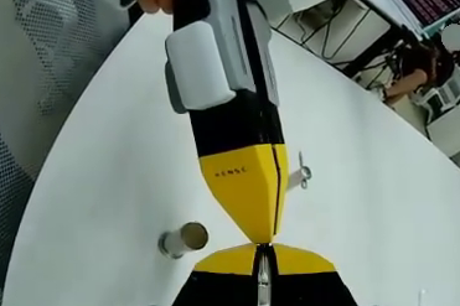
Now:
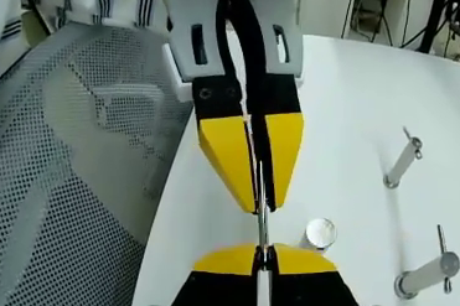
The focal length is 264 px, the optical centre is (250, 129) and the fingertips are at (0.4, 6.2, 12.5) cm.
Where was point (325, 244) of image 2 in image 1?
[196, 247]
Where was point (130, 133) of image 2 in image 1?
[40, 40]
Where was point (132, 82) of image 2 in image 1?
out of view
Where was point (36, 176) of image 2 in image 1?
out of view
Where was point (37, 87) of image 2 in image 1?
out of view
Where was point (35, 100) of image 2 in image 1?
out of view
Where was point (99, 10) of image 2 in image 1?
out of view
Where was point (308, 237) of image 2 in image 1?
[182, 237]
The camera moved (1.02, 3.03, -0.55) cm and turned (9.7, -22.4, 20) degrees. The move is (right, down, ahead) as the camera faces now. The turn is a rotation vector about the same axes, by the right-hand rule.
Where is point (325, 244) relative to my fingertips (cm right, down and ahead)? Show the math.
Match in image 1: (196, 247)
Lens distortion: significant, but it mostly cancels in the depth
With the camera's turn undone = (196, 247) rotated by (-9.7, 22.4, -20) degrees = (357, 304)
Disparity in y = 304 - 244 = 60 px
Pixels from centre = 304 - 129 = 175 px
Depth = (focal length · move down - pixels from centre · move ahead) / disparity = (264 · 3.03 - 175 · (-0.55)) / 60 = (799.92 - (-96.25)) / 60 = 896.17 / 60 = 14.9 cm
Right of the camera ≈ 4.7 cm
Down from the camera ≈ 7.2 cm
From the fingertips = (right, down, depth) - fingertips = (4.7, 7.2, 14.9) - (0.4, 6.2, 12.5) = (4.3, 1.0, 2.4) cm
Between the fingers? no
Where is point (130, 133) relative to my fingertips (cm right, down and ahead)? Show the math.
Match in image 1: (40, 40)
Lens distortion: too large to triangulate
Depth ≈ 26.6 cm
Right of the camera ≈ -13.1 cm
Down from the camera ≈ 0.4 cm
From the fingertips = (right, down, depth) - fingertips = (-13.1, 0.4, 26.6) - (0.4, 6.2, 12.5) = (-13.5, -5.8, 14.1) cm
Between the fingers? no
